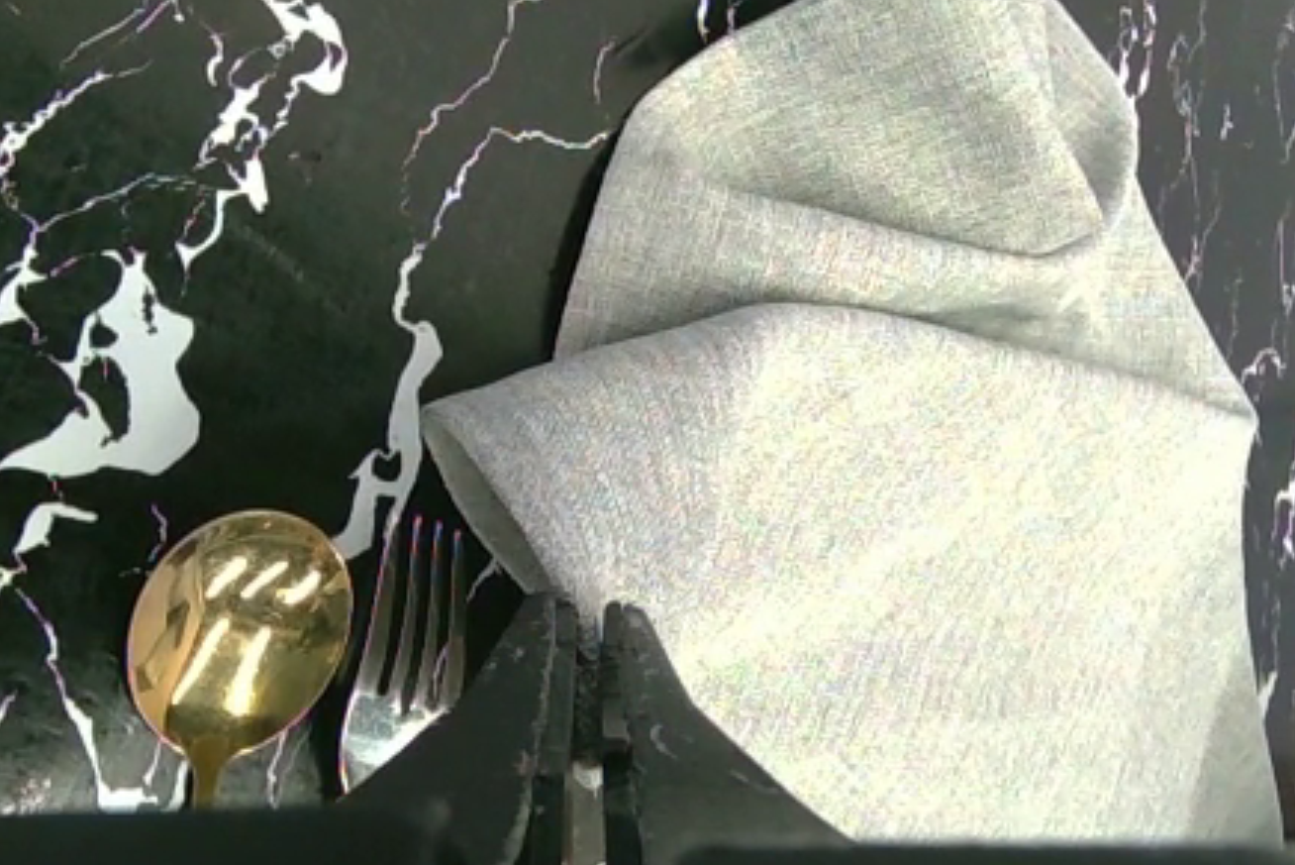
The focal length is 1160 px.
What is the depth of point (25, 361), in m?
0.196
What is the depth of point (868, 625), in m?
0.323
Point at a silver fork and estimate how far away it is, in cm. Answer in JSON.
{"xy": [408, 685], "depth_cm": 24.0}
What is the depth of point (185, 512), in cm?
21.3
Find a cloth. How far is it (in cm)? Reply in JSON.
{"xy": [889, 411], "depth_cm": 30.1}
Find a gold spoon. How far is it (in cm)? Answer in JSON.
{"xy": [242, 616], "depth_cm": 19.9}
